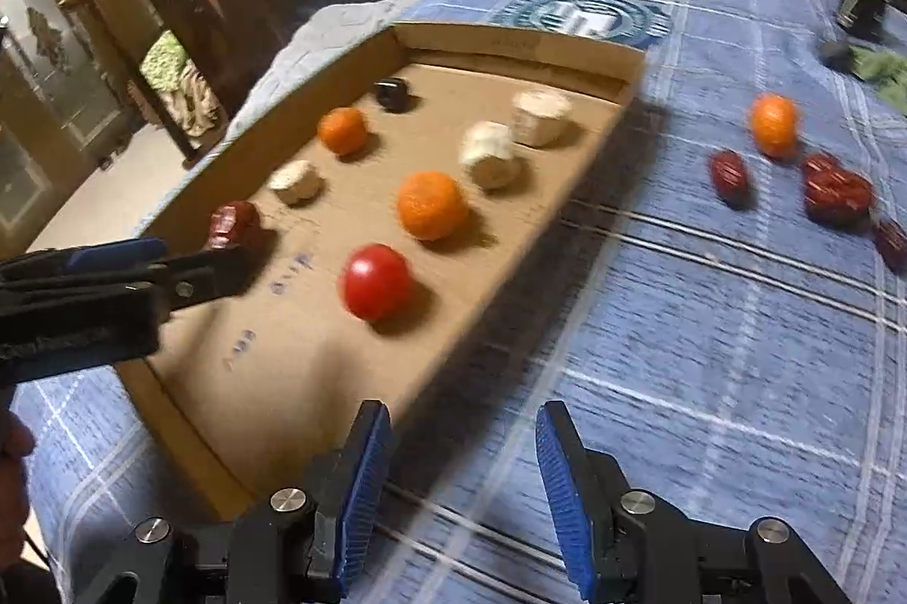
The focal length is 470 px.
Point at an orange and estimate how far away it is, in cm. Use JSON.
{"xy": [433, 209], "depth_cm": 19.7}
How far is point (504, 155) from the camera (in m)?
0.210
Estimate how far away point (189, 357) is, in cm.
20.7
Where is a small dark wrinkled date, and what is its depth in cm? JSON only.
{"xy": [728, 171], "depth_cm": 19.1}
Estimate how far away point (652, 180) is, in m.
0.215
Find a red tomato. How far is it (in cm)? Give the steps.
Position in the image: (375, 281)
Endpoints: (342, 297), (407, 265)
Size in pixels = √((407 - 342)² + (297 - 265)²) = 72 px
True size ≈ 2.9 cm
Depth = focal length × true size / size in pixels = 470 × 2.9 / 72 = 18.9 cm
